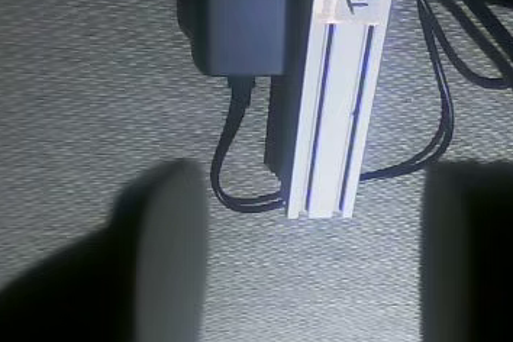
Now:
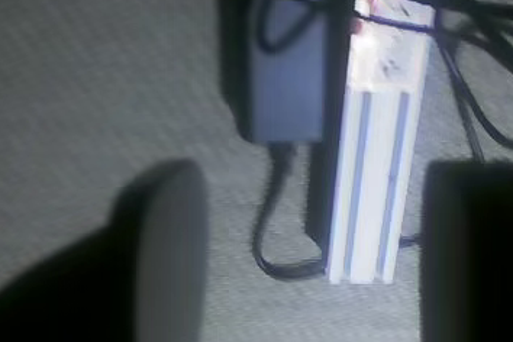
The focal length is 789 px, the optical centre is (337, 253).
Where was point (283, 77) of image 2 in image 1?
[243, 9]
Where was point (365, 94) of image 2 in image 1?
[329, 27]
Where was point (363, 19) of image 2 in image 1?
out of view
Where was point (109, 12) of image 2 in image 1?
out of view
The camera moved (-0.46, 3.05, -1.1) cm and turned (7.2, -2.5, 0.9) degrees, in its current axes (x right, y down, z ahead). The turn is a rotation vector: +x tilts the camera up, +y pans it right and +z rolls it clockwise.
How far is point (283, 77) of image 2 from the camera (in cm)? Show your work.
In image 1: (243, 9)
Lens distortion: small
Corrected for the turn = (243, 9) rotated by (-7.2, 2.5, -0.9) degrees = (277, 116)
Shift in y = 116 - 77 = 39 px
Pixels from centre = 116 - 253 = -137 px
Depth = (focal length × move down - pixels from centre × move ahead) / shift = (789 × 3.05 - (-137) × (-1.1)) / 39 = (2406.45 - 150.7) / 39 = 2255.75 / 39 = 57.8 cm
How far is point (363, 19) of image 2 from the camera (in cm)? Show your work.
In image 1: out of view, so can't triangulate
Depth ≈ 57.2 cm
